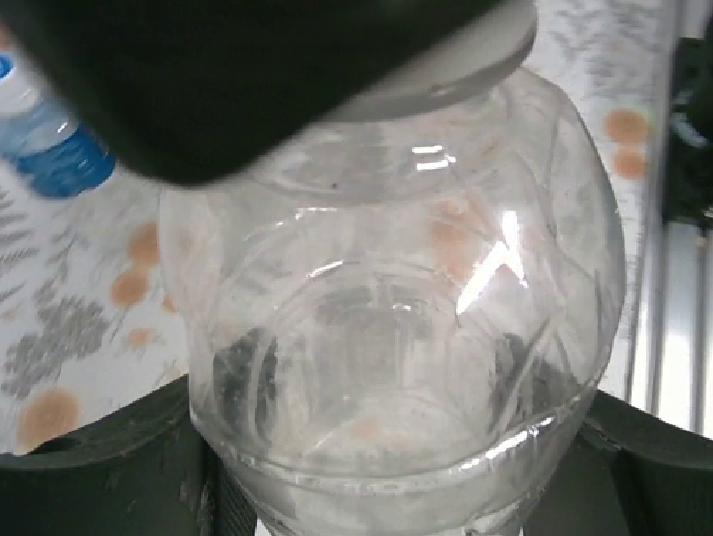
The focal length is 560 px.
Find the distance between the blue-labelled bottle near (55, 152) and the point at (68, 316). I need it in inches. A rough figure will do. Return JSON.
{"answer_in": 5}
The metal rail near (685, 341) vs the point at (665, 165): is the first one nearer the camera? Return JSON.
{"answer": true}
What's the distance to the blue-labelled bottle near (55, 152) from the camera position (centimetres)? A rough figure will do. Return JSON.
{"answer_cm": 36}
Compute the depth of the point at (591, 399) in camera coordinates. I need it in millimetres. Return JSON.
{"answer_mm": 94}
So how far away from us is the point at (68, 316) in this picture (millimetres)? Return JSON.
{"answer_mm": 425}
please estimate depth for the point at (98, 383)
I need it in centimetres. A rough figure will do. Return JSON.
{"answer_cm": 40}
